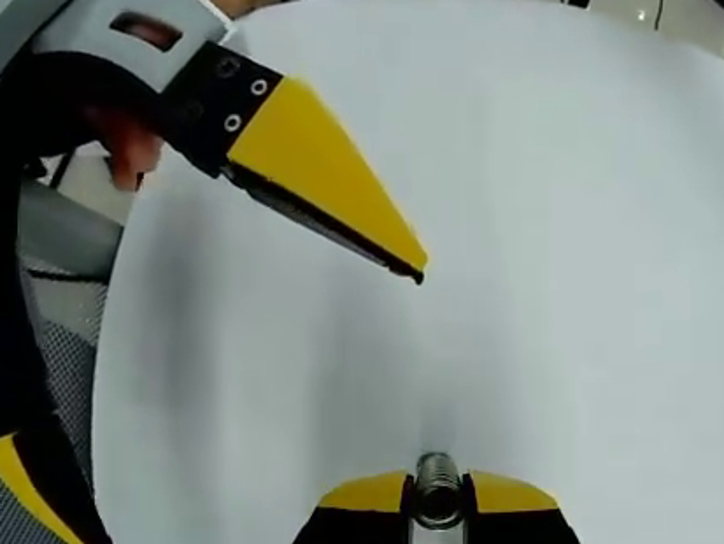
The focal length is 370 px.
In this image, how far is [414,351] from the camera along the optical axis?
6.40 inches

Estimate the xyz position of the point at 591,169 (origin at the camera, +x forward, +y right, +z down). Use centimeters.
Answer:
(18.8, 13.5, -6.7)

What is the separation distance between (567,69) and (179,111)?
27.2 cm

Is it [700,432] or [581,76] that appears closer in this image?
[700,432]

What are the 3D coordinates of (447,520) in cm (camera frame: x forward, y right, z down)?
(8.9, 2.3, 7.2)

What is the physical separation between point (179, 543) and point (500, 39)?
40.6 centimetres

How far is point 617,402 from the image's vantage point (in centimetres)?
13.6

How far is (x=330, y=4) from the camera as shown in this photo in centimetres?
30.2

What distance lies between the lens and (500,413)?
5.72 inches

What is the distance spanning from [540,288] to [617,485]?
0.105 meters

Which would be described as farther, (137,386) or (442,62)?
(442,62)

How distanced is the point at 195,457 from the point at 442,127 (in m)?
0.230

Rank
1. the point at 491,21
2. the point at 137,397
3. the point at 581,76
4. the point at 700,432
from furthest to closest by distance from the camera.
the point at 491,21 > the point at 581,76 > the point at 137,397 > the point at 700,432

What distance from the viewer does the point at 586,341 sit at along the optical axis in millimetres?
151

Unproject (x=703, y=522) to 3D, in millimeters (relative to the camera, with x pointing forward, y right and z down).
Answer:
(97, 176, 129)

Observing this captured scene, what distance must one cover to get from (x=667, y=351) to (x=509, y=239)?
10.5 centimetres

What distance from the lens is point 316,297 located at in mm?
180

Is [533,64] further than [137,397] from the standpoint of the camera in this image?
Yes

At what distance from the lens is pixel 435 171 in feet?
0.656

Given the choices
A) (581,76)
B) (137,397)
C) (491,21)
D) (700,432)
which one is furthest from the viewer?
(491,21)

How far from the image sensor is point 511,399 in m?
0.147

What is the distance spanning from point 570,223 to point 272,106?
0.160 m

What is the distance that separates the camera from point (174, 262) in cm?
20.4
